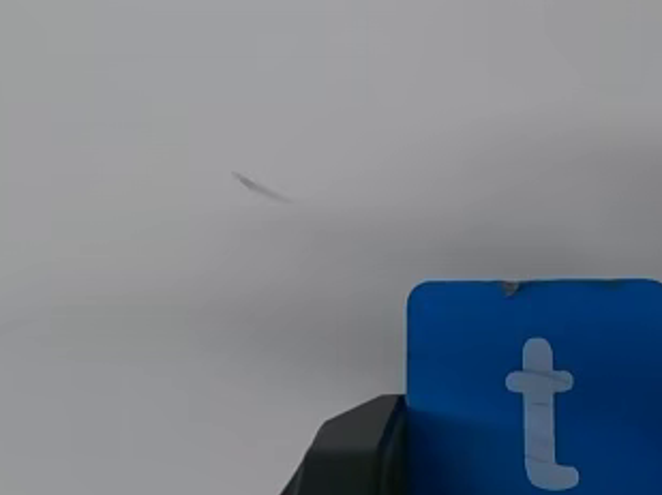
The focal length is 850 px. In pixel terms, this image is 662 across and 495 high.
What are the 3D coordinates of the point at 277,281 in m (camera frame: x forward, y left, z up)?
(0.131, 0.008, -0.005)

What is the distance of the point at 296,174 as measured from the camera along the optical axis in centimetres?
13.5

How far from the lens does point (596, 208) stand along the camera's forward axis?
0.408 feet

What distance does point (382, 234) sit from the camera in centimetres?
12.9

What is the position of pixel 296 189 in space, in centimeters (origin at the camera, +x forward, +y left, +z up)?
(13.4, 0.5, 0.9)

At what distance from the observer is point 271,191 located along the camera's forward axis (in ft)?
0.442

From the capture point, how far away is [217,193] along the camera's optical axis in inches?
5.36

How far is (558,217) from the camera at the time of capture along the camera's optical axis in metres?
0.125

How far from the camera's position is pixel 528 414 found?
0.296 ft

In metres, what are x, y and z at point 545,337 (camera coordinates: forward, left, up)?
(0.092, -0.024, -0.010)

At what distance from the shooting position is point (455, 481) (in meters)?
0.090

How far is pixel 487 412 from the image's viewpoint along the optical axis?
0.299 feet
